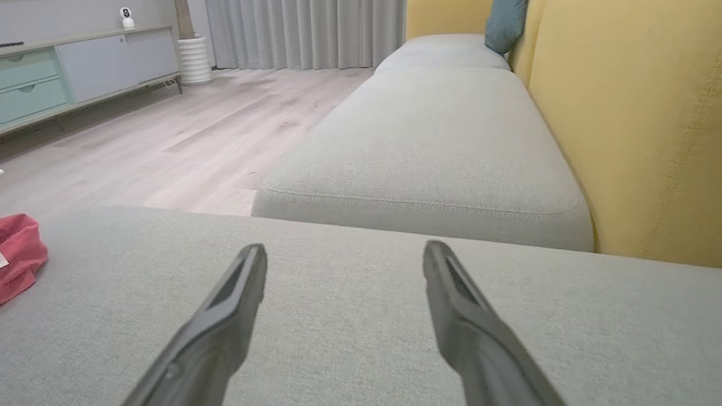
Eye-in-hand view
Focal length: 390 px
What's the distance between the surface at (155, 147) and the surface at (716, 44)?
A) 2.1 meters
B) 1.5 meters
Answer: A
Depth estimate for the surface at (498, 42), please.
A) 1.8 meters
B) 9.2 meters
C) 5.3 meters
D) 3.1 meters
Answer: A
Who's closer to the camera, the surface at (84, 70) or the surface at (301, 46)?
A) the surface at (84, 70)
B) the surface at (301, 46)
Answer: A
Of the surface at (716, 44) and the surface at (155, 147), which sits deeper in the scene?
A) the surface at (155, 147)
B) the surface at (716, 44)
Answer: A
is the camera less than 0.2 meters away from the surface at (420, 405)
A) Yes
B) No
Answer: B
